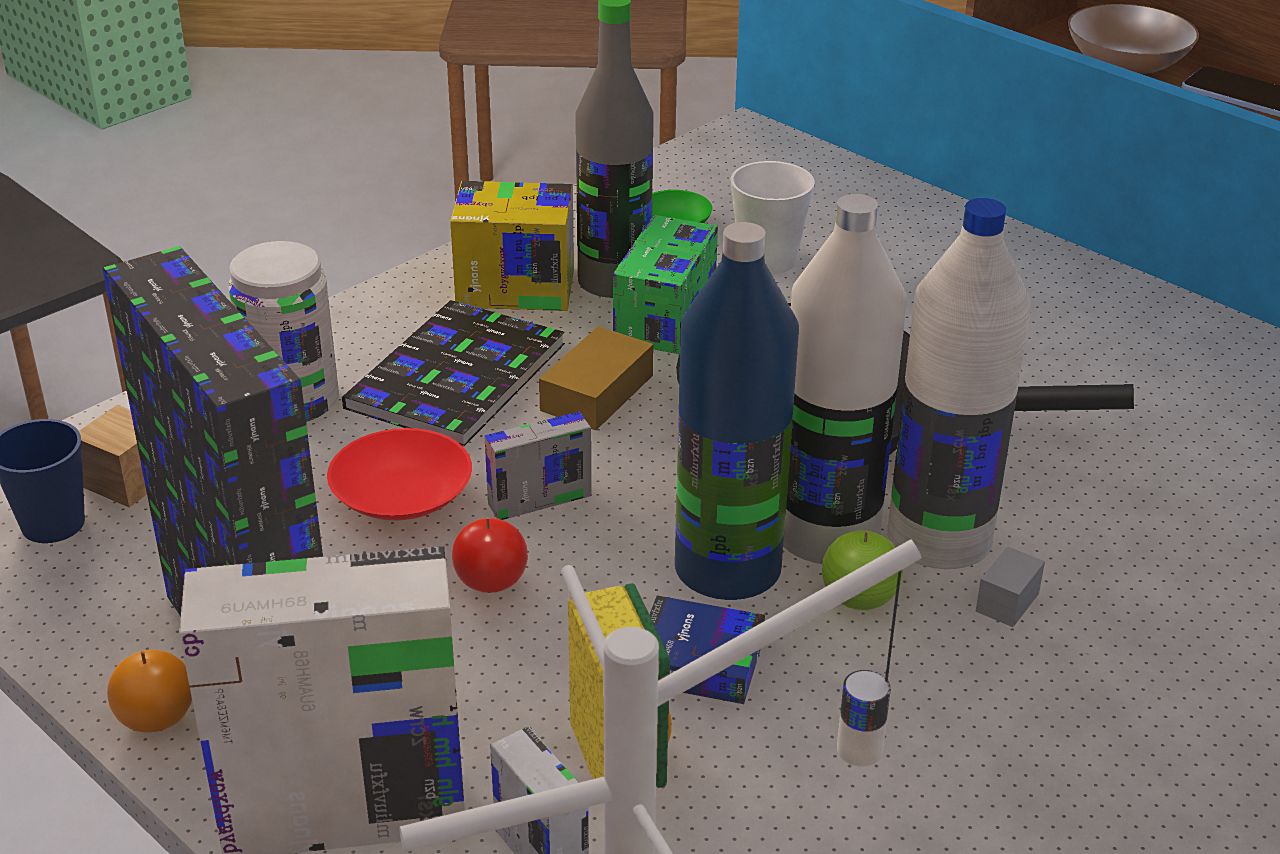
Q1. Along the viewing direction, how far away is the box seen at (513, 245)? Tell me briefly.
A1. It's roughly 1.71 m from the lens.

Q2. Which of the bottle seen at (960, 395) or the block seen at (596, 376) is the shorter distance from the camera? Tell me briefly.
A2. It's the bottle.

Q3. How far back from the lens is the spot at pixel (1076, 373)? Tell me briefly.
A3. The depth is 1.67 m.

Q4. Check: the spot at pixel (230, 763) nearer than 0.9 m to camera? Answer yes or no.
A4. No.

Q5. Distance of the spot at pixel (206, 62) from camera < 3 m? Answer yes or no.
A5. No.

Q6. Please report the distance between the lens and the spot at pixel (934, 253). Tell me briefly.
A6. Estimated at 1.85 m.

